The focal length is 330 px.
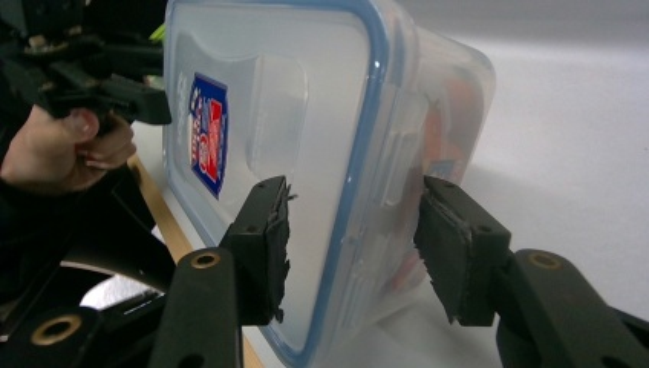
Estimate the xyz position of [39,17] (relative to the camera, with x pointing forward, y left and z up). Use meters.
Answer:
(0.211, 0.181, 0.106)

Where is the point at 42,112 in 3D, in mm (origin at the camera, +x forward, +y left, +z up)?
(234, 199, 50)

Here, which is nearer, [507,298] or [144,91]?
[507,298]

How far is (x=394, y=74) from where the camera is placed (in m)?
0.077

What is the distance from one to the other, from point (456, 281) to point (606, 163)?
0.373 ft

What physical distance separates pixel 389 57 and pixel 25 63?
9.30 inches

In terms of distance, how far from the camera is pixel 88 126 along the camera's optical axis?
0.221 meters

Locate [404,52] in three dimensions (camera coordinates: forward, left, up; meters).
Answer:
(0.077, -0.019, 0.030)

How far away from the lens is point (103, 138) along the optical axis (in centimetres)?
26.5

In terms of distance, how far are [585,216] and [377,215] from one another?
102 millimetres

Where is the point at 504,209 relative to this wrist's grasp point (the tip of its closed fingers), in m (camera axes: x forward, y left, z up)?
(0.041, -0.075, -0.005)

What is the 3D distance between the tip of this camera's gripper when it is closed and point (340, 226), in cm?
2.6

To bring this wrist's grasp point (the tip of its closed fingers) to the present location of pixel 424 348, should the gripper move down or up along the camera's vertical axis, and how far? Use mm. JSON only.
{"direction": "down", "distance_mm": 66}

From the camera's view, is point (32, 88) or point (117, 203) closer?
point (32, 88)

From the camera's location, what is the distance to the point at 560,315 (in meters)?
0.053

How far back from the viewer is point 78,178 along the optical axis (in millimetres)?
286

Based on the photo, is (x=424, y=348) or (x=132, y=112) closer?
(x=424, y=348)

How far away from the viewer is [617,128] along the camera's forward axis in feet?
0.468

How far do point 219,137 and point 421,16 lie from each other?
0.568ft

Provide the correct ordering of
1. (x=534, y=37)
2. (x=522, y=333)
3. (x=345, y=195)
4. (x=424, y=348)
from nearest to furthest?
(x=522, y=333), (x=345, y=195), (x=424, y=348), (x=534, y=37)

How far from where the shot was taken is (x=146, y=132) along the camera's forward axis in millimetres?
436

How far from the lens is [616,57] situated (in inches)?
6.13

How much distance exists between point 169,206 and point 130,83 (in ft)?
0.493

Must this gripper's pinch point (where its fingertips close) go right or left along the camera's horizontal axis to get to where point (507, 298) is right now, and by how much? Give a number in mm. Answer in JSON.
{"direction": "right", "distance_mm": 28}

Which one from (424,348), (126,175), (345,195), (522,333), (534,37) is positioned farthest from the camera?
(126,175)

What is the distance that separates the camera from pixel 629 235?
12.5 centimetres

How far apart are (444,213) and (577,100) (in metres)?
0.126
